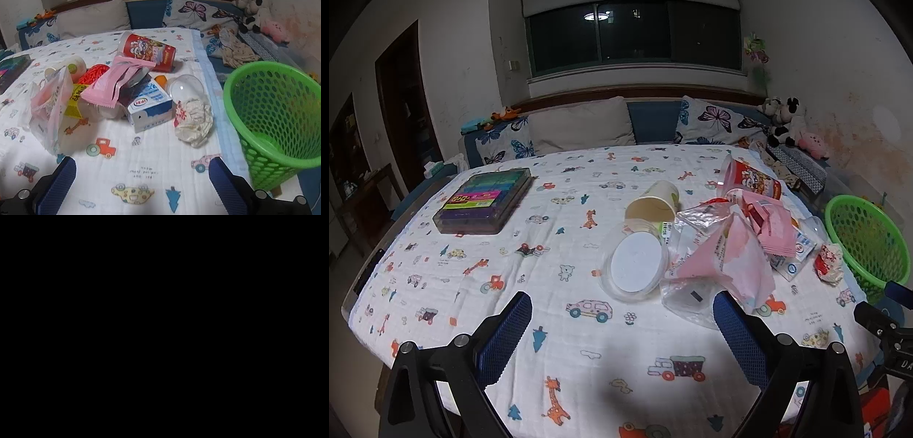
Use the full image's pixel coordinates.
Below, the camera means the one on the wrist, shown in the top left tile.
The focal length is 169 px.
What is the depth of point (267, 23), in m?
0.82
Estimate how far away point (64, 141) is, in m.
0.25
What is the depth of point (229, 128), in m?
0.23
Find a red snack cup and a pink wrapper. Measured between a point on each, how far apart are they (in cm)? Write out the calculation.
Red snack cup: pixel (149, 50), depth ≈ 33.3 cm
Pink wrapper: pixel (111, 83), depth ≈ 22.1 cm
Difference across the image ≈ 10.4 cm
Depth difference = 33.3 − 22.1 = 11.2 cm
Straight-line distance = √(difference across the image² + depth difference²) = √(10.4² + 11.2²) = 15.3 cm
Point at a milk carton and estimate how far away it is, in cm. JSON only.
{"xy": [150, 105], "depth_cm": 23.1}
